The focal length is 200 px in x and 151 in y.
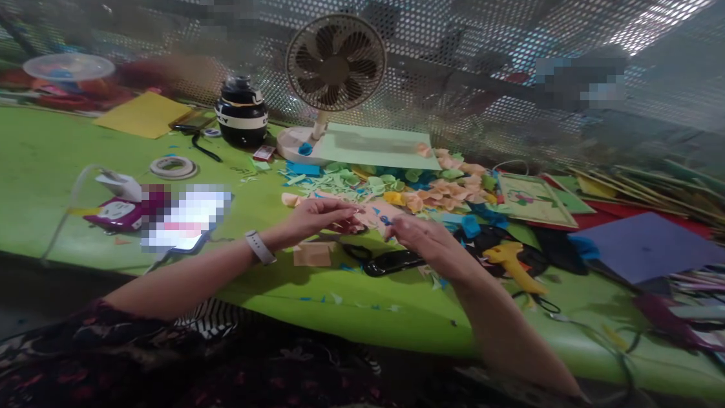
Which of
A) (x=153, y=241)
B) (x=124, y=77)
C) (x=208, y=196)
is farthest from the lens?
(x=124, y=77)

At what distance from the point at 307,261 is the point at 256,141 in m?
0.398

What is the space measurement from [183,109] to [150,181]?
0.348 meters

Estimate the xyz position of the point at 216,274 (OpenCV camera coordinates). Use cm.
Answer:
(-17.6, 11.4, 21.4)

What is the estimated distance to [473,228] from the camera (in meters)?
0.480

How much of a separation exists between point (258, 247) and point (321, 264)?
12.6cm

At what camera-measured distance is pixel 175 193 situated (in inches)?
12.91

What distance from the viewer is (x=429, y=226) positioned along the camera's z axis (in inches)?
10.04

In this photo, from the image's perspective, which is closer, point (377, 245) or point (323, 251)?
point (323, 251)

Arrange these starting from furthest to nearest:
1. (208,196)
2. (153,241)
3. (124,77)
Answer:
(124,77)
(208,196)
(153,241)

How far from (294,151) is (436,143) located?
0.420 m

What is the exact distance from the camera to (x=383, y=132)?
1.957 ft

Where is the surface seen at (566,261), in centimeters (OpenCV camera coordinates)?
(42.2, 16.1, 53.9)

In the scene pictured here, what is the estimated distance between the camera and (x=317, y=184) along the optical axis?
1.480 feet

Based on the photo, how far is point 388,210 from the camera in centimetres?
47.4

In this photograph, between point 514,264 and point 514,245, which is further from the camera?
point 514,245

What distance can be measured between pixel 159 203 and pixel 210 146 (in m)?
0.222

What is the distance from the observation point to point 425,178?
0.553m

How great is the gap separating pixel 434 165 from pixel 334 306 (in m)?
0.453

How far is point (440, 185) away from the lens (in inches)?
21.01

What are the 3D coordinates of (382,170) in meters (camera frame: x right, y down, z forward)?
(0.046, -0.113, 0.537)

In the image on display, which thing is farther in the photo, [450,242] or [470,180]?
[470,180]

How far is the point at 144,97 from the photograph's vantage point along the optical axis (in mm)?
414
